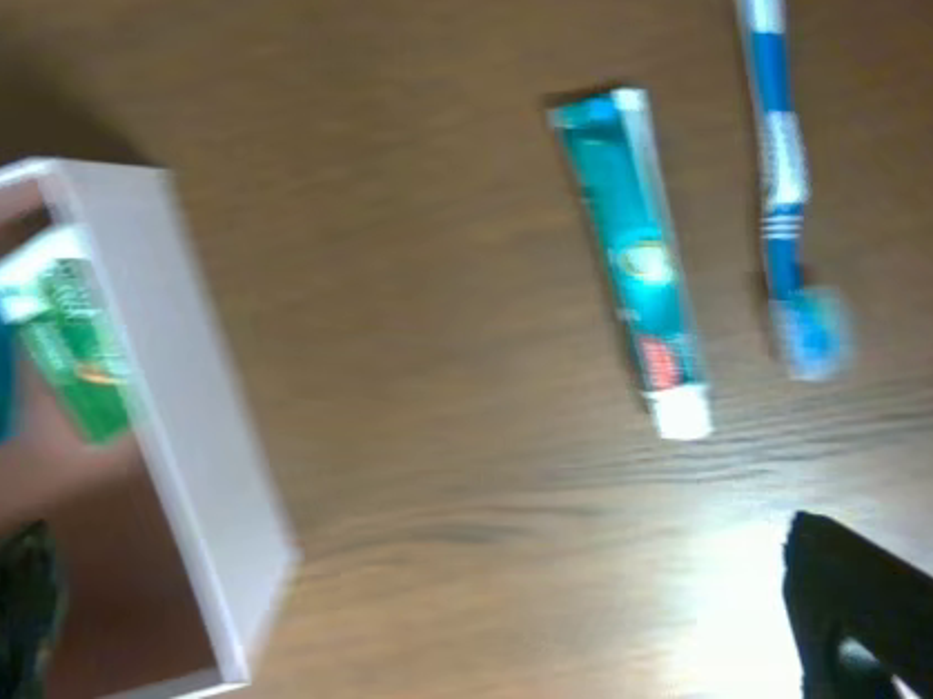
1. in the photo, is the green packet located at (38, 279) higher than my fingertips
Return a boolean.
true
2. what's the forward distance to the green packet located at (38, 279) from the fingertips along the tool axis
about 20.1 cm
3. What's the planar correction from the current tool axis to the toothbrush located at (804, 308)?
16.4 cm right, 5.7 cm down
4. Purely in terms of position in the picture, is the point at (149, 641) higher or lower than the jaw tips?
lower
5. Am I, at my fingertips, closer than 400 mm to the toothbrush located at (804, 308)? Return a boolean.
true
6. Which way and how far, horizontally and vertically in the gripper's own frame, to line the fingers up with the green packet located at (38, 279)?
15.3 cm left, 4.6 cm down
